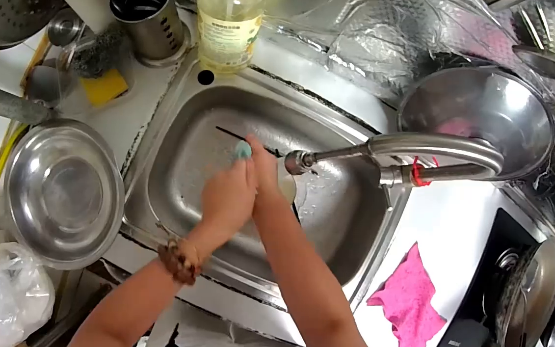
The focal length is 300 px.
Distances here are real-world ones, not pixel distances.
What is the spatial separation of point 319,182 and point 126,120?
46.7 centimetres

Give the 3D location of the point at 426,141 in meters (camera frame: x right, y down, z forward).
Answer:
(0.163, -0.034, 0.296)

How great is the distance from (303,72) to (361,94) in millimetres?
132

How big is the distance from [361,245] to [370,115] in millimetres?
297

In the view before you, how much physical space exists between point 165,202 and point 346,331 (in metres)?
0.450

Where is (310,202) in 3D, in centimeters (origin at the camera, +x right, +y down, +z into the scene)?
(8.4, 7.1, 74.5)

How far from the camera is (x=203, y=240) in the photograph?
0.386 metres

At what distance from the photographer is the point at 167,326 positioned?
22.18 inches

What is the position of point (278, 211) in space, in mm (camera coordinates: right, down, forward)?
(2, 53, 426)

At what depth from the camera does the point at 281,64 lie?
0.574 meters

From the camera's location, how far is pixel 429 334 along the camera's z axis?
24.23 inches

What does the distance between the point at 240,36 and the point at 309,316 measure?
42.4 centimetres

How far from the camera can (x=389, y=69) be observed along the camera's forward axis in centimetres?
50.1

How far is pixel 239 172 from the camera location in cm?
43.1

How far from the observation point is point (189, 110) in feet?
2.106

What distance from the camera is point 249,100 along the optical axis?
2.276ft

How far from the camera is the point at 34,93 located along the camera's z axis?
1.489 ft
